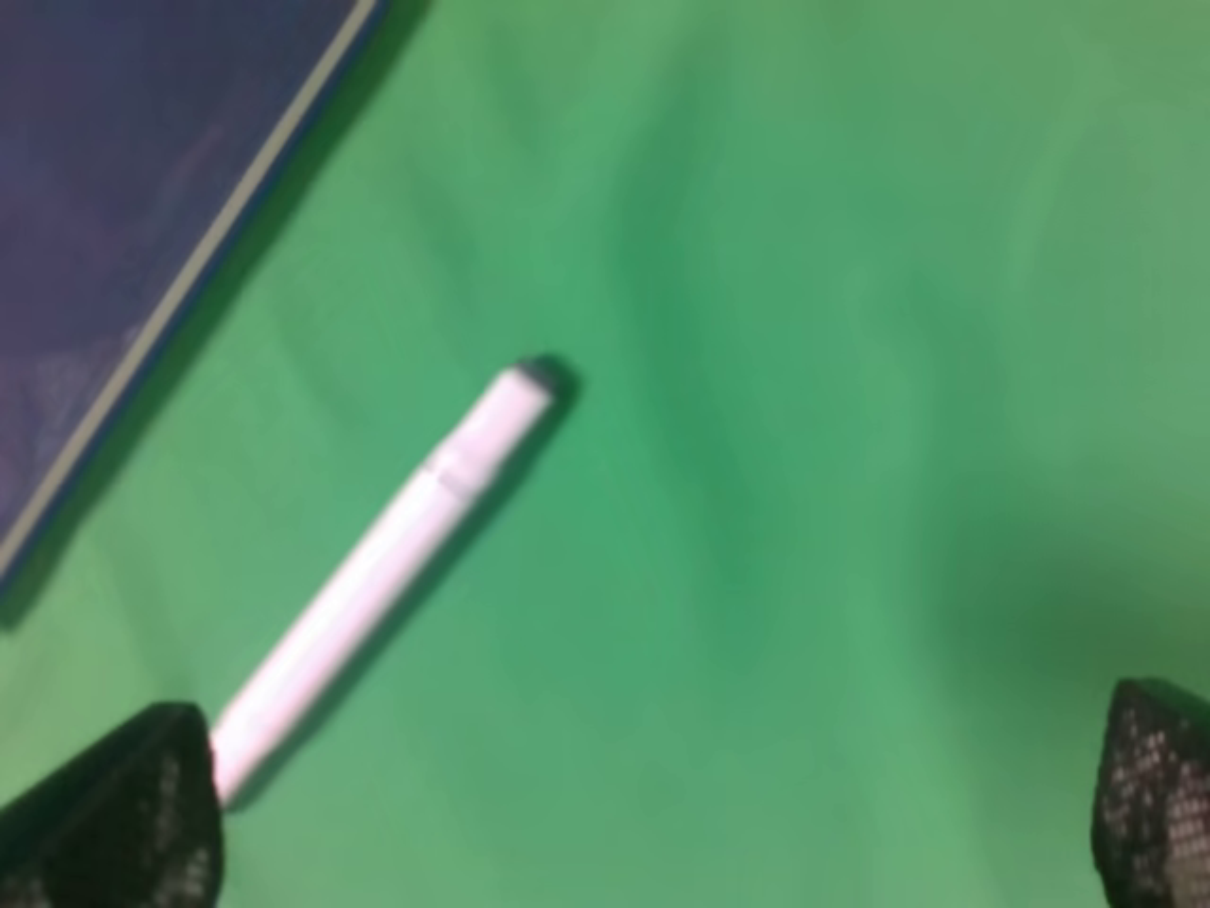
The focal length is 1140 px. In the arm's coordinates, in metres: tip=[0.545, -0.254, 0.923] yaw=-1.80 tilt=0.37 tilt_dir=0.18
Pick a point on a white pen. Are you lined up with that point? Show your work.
White pen: at (443, 490)
Spot straight below the gripper: (720, 546)
Error right in the picture: about -0.068 m
Error up in the picture: about 0.015 m
Picture right, in the arm's axes = (cos(yaw), sin(yaw)) = (cos(-1.80), sin(-1.80)) = (-0.227, -0.974)
Picture up, in the arm's axes = (-sin(yaw), cos(yaw)) = (0.974, -0.227)
Move = error right * picture right + error up * picture up = -0.068 * (-0.227, -0.974) + 0.015 * (0.974, -0.227) = (0.030, 0.063) m
Target = tip + move = (0.545, -0.254) + (0.030, 0.063) = (0.575, -0.191) m
Distance to move = sqrt(0.030^2 + 0.063^2) = 0.070 m
Lined up (within 0.02 m)? 0.070 >= 0.02, so no
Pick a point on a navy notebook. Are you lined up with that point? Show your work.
Navy notebook: at (148, 112)
Spot straight below the gripper: (720, 546)
Error right in the picture: about -0.139 m
Error up in the picture: about 0.107 m
Picture right, in the arm's axes = (cos(yaw), sin(yaw)) = (cos(-1.80), sin(-1.80)) = (-0.227, -0.974)
Picture up, in the arm's axes = (-sin(yaw), cos(yaw)) = (0.974, -0.227)
Move = error right * picture right + error up * picture up = -0.139 * (-0.227, -0.974) + 0.107 * (0.974, -0.227) = (0.136, 0.111) m
Target = tip + move = (0.545, -0.254) + (0.136, 0.111) = (0.681, -0.143) m
Distance to move = sqrt(0.136^2 + 0.111^2) = 0.176 m
Lined up (within 0.02 m)? 0.176 >= 0.02, so no
